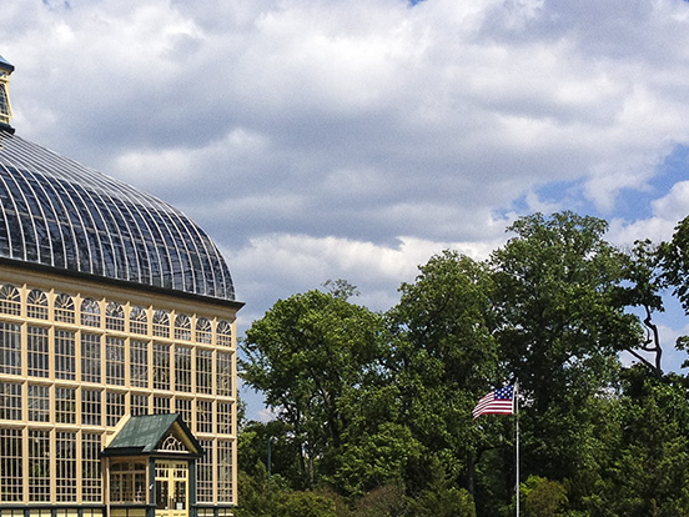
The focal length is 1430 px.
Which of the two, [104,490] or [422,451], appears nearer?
[104,490]

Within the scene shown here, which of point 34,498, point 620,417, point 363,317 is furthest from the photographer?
point 363,317

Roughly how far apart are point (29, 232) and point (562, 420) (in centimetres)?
2950

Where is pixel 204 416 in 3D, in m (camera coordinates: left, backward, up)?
(5.85, -59.54, -6.58)

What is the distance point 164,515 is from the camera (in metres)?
54.0

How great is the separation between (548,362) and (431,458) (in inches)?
657

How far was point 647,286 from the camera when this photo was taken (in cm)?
6433

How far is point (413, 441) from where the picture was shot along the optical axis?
64278 millimetres

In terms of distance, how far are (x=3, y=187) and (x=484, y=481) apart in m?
36.4

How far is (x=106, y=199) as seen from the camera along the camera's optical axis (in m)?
57.5

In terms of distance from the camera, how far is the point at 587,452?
216 feet

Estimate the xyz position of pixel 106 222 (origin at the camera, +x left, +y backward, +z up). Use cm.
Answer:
(936, -5578, 139)

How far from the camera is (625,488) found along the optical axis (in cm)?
2698

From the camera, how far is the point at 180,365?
58.3 meters

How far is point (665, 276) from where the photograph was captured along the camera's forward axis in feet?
209

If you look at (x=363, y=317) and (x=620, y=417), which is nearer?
(x=620, y=417)

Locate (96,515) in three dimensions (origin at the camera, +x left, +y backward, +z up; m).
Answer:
(9.16, -52.69, -9.49)

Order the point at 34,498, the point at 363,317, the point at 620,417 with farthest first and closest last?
the point at 363,317 → the point at 620,417 → the point at 34,498

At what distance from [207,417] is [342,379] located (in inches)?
449

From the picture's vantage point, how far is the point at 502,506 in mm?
72003

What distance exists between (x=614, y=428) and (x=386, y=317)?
2103 cm

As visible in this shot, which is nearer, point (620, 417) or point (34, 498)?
point (34, 498)

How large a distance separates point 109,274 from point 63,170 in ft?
18.8
